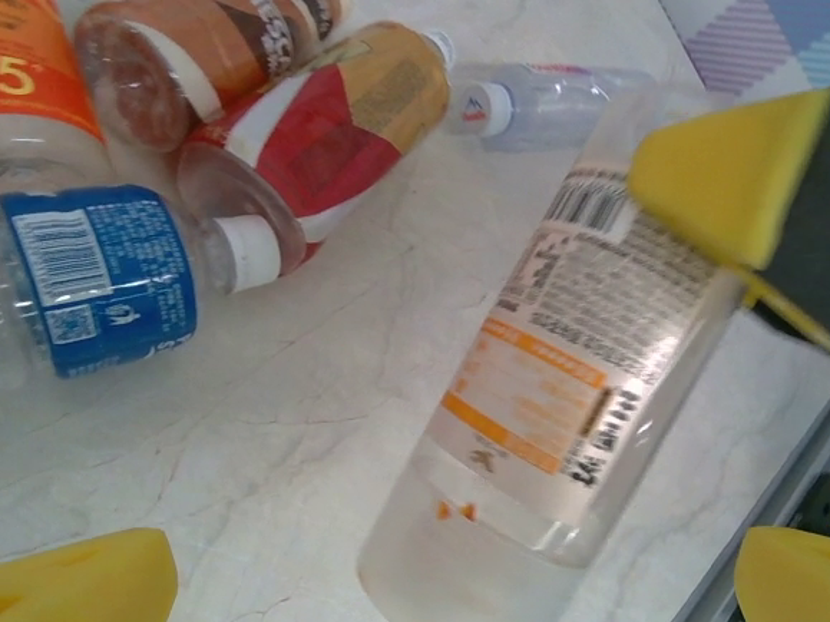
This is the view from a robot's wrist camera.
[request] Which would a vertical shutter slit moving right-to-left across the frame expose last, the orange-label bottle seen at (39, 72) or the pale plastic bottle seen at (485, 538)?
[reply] The orange-label bottle
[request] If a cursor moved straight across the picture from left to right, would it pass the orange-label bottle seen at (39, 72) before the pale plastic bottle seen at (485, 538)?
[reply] Yes
